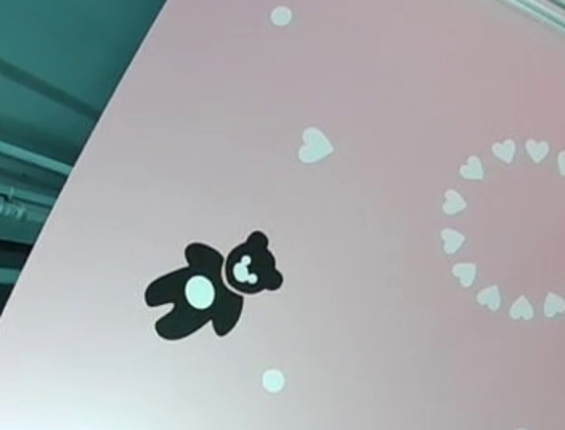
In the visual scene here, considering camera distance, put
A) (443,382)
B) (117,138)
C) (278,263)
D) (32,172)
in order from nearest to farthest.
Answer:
(443,382), (278,263), (117,138), (32,172)

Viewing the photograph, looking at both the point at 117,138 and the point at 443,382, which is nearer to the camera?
the point at 443,382

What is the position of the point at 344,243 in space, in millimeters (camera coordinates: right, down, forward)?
(58, 25, 628)

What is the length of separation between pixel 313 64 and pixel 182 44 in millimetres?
147

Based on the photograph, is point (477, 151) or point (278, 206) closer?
point (477, 151)

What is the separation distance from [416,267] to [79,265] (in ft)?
1.141

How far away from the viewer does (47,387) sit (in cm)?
67.6

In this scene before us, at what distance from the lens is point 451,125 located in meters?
0.619

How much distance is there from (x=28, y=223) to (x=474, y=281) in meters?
2.380

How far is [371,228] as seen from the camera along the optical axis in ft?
2.046

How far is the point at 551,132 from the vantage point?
59.3 centimetres

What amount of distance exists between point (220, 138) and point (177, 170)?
2.17 inches

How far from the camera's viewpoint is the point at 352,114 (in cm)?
64.6

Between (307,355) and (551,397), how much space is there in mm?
232

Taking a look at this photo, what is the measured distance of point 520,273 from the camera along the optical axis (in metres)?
0.581

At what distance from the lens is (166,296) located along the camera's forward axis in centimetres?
66.3

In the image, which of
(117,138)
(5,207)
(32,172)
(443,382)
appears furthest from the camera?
(32,172)

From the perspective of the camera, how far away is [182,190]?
2.226ft

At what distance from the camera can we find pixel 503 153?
60.2 cm

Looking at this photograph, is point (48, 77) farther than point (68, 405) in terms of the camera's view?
Yes

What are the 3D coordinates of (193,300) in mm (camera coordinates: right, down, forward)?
(-87, 84, 656)

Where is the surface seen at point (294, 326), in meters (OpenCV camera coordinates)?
(0.012, 0.104, 0.627)

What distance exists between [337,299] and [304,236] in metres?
0.067
